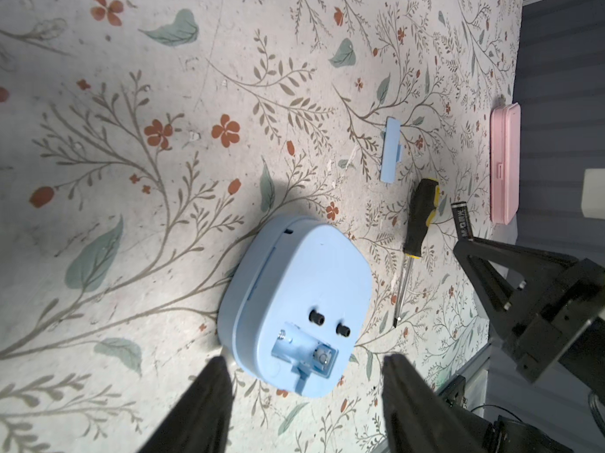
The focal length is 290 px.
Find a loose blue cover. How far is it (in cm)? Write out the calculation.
Pixel: (391, 150)
Opposite edges: (388, 183), (395, 118)
Apparent span = sqrt((395 - 388)^2 + (183 - 118)^2) = 65 px
Real span ≈ 5.8 cm
Distance = focal length * real span / apparent span = 290 * 5.8 / 65 = 25.9 cm
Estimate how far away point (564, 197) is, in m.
0.57
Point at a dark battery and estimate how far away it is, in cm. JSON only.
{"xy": [460, 221], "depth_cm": 27.2}
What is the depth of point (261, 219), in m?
0.18
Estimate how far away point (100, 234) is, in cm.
12.2
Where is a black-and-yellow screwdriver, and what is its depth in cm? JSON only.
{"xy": [420, 219], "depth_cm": 30.1}
